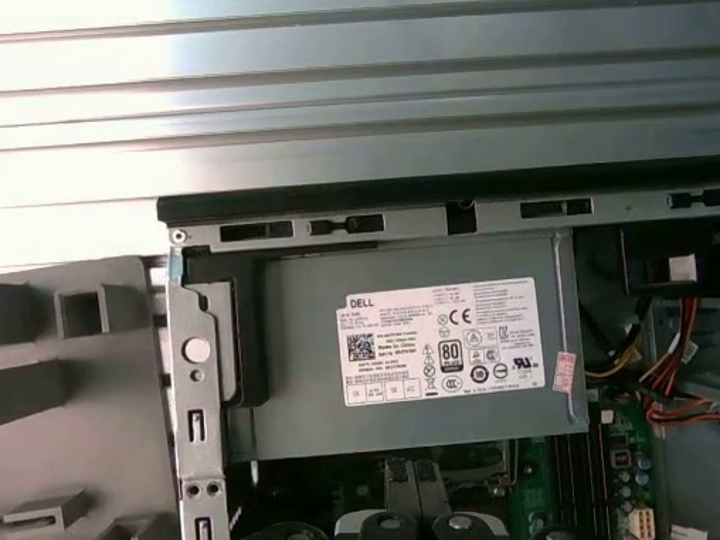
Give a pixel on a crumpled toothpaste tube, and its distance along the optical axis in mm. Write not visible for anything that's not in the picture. not visible
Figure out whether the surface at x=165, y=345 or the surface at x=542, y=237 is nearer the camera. The surface at x=542, y=237
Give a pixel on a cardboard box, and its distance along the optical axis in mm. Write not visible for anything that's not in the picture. not visible
